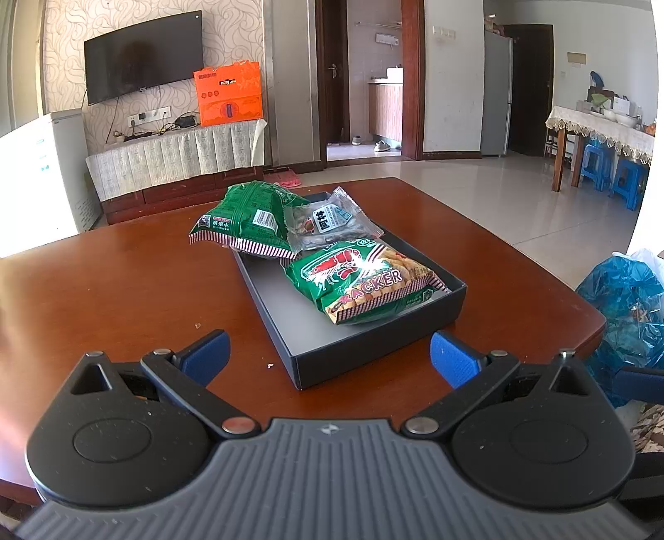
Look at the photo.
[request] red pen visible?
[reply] No.
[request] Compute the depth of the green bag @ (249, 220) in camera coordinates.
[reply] Somewhere near 0.308 m.
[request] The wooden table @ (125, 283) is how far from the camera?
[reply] I'd say 0.367 m.
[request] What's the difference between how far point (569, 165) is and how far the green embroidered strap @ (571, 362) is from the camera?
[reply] I don't see the green embroidered strap anywhere in the frame.
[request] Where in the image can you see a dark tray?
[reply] (374, 353)
